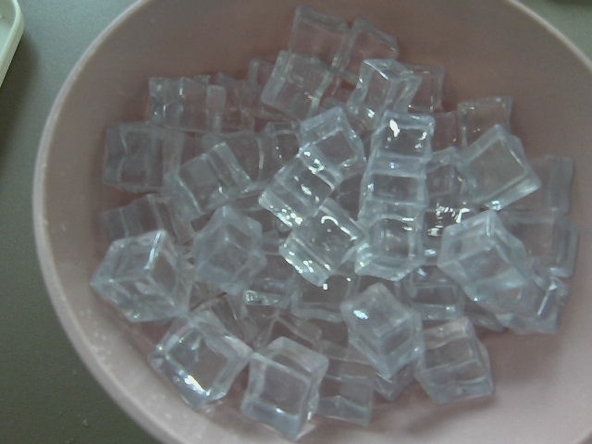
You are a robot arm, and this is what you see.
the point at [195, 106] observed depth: 18.7cm
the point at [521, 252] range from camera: 17.0cm
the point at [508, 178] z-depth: 18.3cm
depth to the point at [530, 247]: 18.1cm
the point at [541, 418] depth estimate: 14.2cm
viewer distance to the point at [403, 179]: 18.4cm
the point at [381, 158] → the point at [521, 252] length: 6.7cm
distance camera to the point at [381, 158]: 18.6cm
